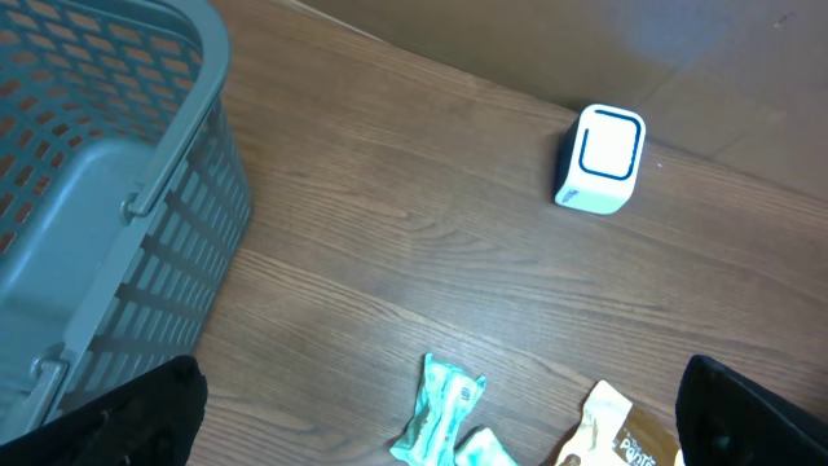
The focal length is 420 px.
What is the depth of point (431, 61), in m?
0.653
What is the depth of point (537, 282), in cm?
55.6
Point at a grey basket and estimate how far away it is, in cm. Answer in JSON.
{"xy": [105, 194], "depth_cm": 52.9}
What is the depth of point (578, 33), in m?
0.535
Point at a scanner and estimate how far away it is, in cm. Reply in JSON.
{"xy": [602, 158], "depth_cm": 54.4}
